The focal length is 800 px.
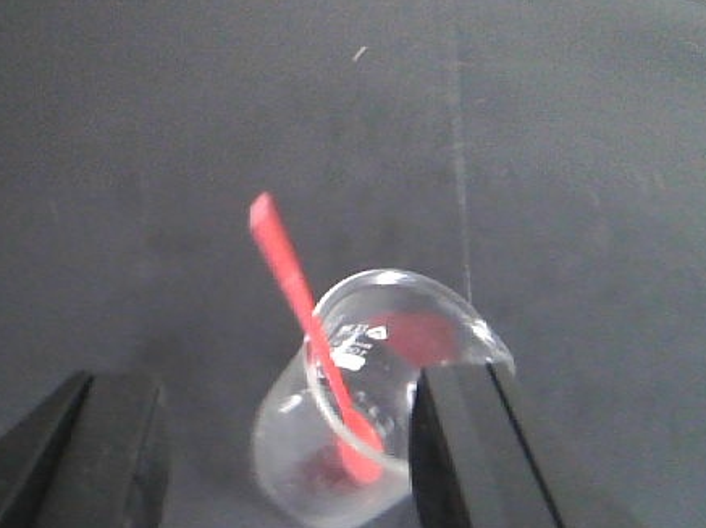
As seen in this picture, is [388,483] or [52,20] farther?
[52,20]

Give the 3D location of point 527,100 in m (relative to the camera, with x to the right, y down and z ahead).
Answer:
(0.087, -0.082, 0.401)

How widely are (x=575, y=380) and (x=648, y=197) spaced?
0.12 meters

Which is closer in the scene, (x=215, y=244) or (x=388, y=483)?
(x=388, y=483)

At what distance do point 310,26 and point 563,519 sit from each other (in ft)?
1.03

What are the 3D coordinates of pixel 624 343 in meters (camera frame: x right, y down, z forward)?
(0.112, 0.032, 0.345)

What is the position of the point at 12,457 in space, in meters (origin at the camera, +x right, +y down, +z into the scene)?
(-0.038, 0.022, 0.089)

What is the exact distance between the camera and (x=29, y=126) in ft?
0.92

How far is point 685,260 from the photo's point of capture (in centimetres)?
38.6

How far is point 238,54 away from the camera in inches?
13.40

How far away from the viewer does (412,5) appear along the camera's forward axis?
0.40 m

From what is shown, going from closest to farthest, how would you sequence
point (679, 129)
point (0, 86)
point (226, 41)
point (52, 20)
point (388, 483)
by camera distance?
point (388, 483), point (0, 86), point (52, 20), point (226, 41), point (679, 129)

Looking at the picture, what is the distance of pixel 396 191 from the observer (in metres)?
0.34

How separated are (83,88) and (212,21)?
73mm

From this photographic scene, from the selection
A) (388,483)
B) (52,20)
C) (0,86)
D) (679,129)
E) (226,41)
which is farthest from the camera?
(679,129)

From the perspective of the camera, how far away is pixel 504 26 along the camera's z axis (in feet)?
1.39

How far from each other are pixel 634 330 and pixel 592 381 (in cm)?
3.8

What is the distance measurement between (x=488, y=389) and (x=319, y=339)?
0.276ft

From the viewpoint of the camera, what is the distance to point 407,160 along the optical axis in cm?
34.9

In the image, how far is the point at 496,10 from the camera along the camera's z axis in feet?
1.41

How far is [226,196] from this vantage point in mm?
301

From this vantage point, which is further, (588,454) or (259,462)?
(588,454)

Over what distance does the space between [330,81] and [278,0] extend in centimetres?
5.0
